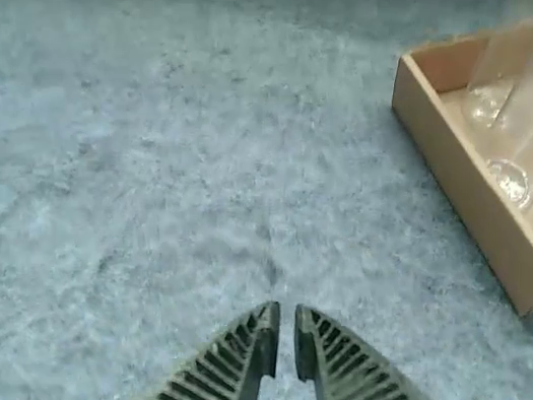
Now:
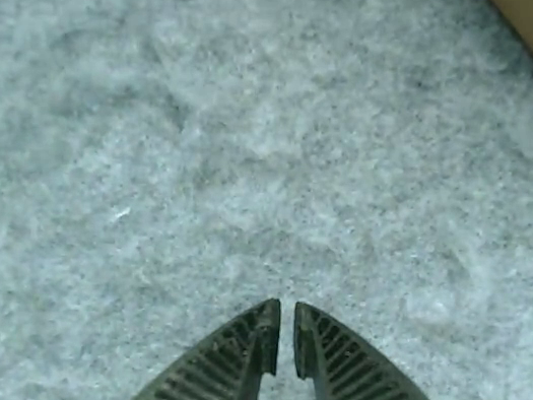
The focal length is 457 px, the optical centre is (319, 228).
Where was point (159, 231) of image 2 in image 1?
hidden
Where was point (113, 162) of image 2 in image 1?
[226, 295]
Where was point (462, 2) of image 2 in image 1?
[460, 244]
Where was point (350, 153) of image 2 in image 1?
[380, 322]
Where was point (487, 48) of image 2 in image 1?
[474, 275]
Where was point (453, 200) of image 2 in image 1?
[443, 367]
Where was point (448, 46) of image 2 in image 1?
[450, 269]
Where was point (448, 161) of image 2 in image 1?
[442, 341]
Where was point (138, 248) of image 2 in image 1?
hidden
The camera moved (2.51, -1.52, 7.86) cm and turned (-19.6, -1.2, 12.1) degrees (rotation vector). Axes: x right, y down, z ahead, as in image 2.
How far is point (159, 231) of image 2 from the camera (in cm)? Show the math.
Match in image 1: hidden, so can't triangulate
Depth ~ 14.5 cm
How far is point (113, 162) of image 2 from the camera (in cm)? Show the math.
Match in image 1: (226, 295)
Lens distortion: small
Without the rotation = (226, 295) rotated by (19.6, 1.2, -12.1) degrees = (235, 155)
Disparity in x = 235 - 113 = 122 px
Pixels from centre = 235 - 319 = -84 px
Depth = (focal length * move right - pixels from centre * move ahead) / disparity = (457 * 2.51 - (-84) * 7.86) / 122 = (1147.07 - (-660.24)) / 122 = 1807.31 / 122 = 14.8 cm
